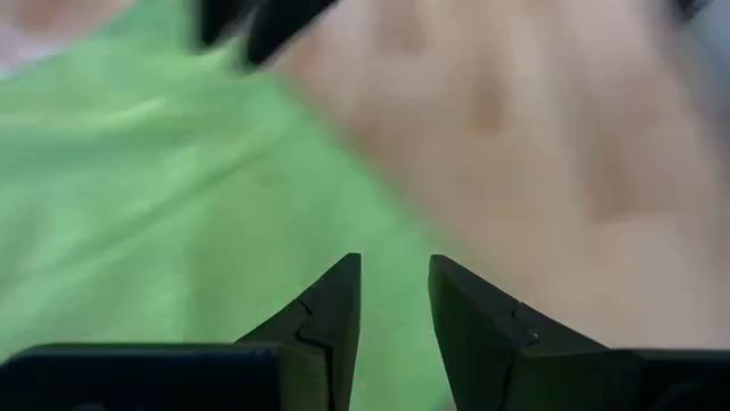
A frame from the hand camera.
Is the camera more than 0.3 m away from pixel (468, 137)?

No

What's the camera depth reading for pixel (502, 101)?

0.240 m

At what distance from the camera does pixel (645, 144) appear?

0.230 m

How much farther off is pixel (372, 91) than pixel (168, 238)?

0.055 m

How far is pixel (457, 196) from me, looking through this camera?

0.204 m

Estimate depth: pixel (391, 259).

0.185 m

Find the real distance, not the image one, between pixel (468, 137) and pixel (502, 101).

0.042 m

